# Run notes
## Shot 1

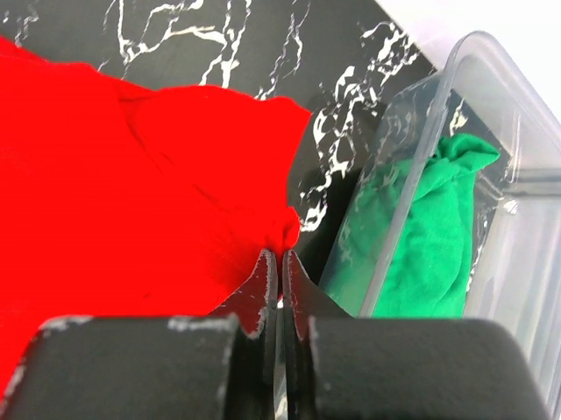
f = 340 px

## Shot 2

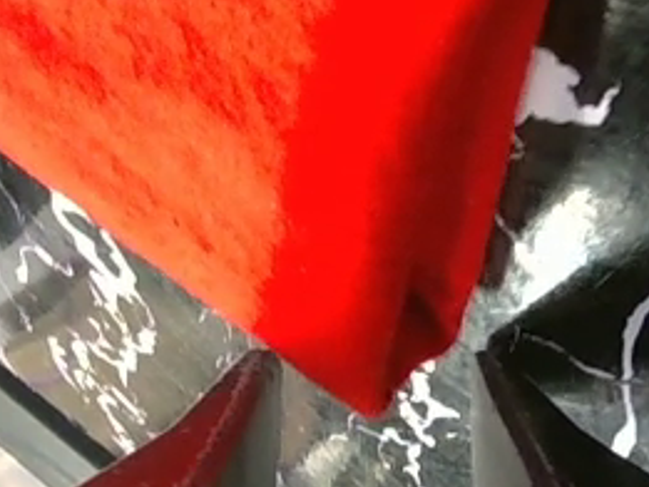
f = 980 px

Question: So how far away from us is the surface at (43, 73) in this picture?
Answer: 0.140 m

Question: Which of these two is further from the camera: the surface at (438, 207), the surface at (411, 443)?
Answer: The surface at (411, 443)

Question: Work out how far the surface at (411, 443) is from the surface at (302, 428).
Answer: 0.042 m

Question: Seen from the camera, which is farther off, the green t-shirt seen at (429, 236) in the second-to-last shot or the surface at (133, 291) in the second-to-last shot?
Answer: The green t-shirt seen at (429, 236) in the second-to-last shot

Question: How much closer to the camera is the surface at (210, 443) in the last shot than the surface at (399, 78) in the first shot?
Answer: 0.226 m

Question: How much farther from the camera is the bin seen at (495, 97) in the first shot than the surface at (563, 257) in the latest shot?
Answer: 0.203 m

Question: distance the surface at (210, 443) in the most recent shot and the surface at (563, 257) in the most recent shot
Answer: 0.048 m

